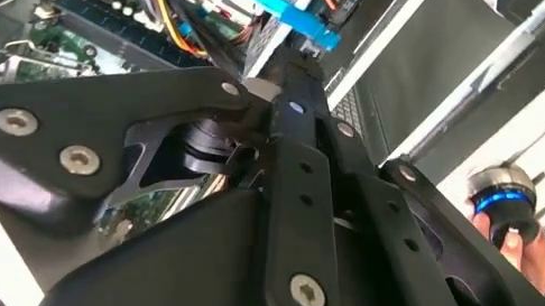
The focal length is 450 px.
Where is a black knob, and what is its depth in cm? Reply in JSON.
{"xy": [501, 191], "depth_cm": 41.6}
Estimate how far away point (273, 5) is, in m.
0.188
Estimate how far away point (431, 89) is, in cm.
26.1
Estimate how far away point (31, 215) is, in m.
0.066
